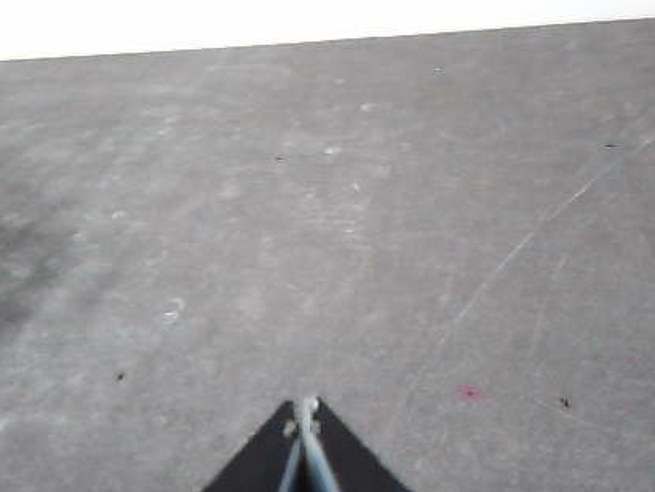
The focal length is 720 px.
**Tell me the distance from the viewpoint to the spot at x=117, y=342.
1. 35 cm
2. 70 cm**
1

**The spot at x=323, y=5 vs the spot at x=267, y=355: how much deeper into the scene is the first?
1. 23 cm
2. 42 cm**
2

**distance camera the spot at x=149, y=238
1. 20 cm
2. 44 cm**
2

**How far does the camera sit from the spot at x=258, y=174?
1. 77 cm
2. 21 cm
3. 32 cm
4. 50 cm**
4

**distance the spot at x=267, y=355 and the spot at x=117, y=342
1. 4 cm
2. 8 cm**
2

